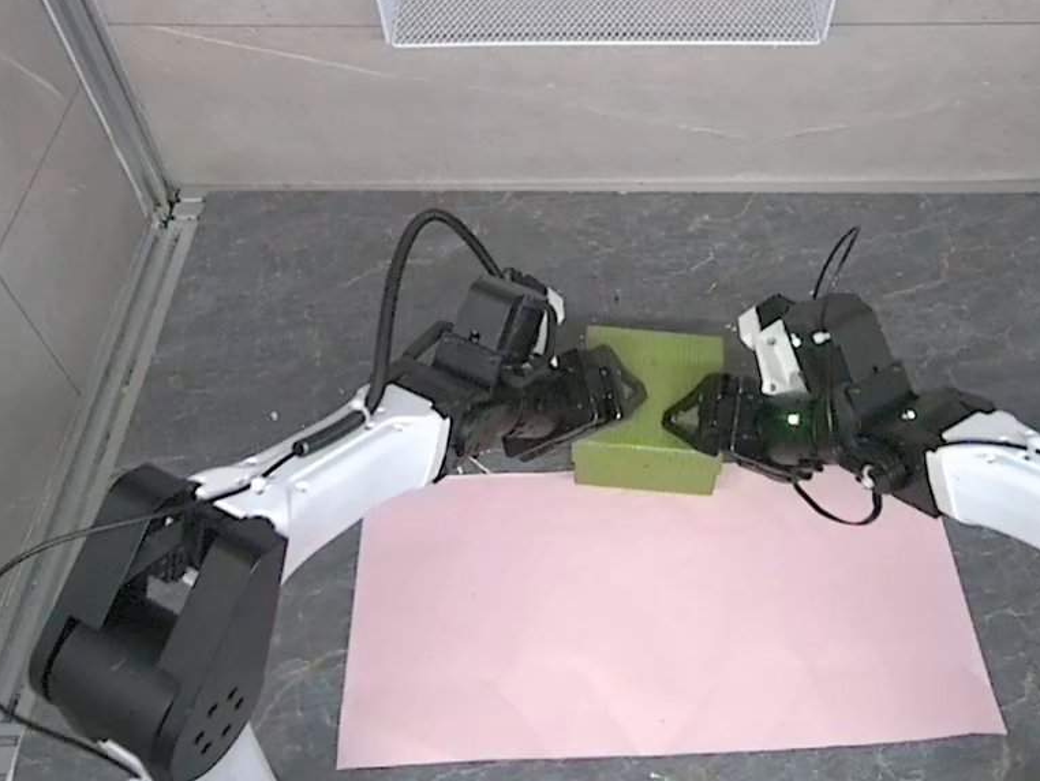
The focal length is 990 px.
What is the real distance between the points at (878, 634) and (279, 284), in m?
0.735
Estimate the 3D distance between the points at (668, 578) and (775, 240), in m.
0.445
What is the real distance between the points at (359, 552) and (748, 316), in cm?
42.5
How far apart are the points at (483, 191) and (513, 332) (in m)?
0.523
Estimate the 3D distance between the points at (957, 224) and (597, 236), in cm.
43.5
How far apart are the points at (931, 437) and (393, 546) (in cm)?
51.6
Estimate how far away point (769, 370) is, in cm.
81.7
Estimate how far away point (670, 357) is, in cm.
91.3
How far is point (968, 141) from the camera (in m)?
1.219
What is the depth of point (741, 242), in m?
1.184
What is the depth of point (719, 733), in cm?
84.0
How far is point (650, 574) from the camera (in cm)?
91.5
